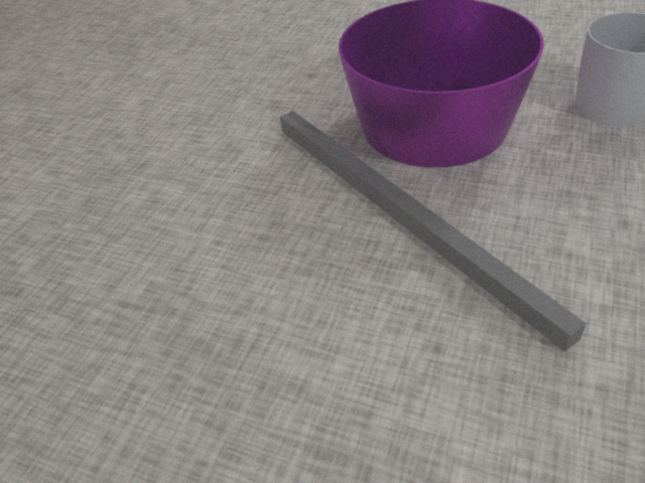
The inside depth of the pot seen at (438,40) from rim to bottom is 57 millimetres.
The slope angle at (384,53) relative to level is 78°.
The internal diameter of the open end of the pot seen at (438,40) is 120 millimetres.
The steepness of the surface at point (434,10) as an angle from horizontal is 80°.
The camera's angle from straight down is 46°.
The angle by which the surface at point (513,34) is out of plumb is 11°.
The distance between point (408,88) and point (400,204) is 140 millimetres.
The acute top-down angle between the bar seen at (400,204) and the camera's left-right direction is 54°.
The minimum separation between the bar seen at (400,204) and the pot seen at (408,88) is 20 millimetres.
